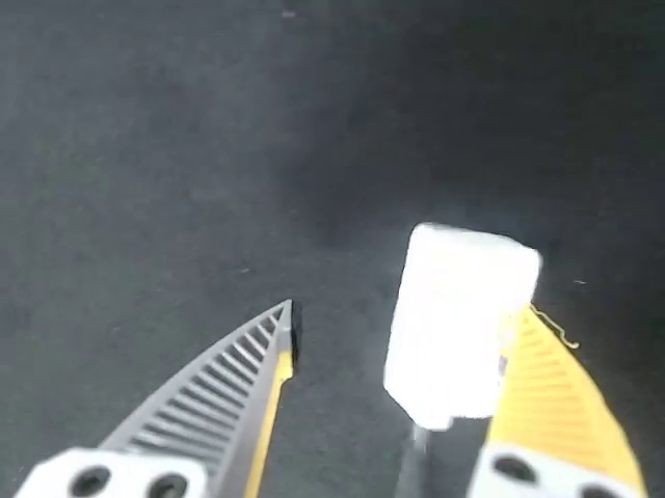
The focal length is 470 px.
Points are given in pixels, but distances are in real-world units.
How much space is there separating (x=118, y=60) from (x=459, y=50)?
10.0 cm

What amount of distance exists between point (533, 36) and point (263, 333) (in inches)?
4.04

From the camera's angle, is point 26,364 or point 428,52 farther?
point 26,364

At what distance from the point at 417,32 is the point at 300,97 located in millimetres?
36

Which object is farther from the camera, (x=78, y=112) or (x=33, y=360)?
(x=33, y=360)

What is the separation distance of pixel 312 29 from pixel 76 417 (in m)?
0.162

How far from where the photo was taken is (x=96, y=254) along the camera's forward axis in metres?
0.161

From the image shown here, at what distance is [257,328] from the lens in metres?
0.115

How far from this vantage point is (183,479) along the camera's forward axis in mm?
72

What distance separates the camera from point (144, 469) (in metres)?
0.073

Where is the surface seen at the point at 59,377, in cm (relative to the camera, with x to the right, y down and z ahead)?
(-9.7, 5.0, 17.6)

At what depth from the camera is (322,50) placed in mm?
133

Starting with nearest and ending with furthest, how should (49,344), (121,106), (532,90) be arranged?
(532,90) → (121,106) → (49,344)

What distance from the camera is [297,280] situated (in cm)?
15.0

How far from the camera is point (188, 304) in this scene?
15.9 cm

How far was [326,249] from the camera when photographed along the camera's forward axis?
146mm

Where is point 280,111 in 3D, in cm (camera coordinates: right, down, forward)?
(-1.2, -3.9, 13.9)

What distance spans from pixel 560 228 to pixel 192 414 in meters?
0.107

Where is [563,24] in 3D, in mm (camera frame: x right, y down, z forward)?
(62, -56, 121)

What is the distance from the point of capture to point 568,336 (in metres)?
0.139

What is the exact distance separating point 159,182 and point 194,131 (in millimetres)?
21

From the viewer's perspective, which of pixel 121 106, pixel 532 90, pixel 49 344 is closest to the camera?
pixel 532 90

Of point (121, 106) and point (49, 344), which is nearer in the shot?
point (121, 106)
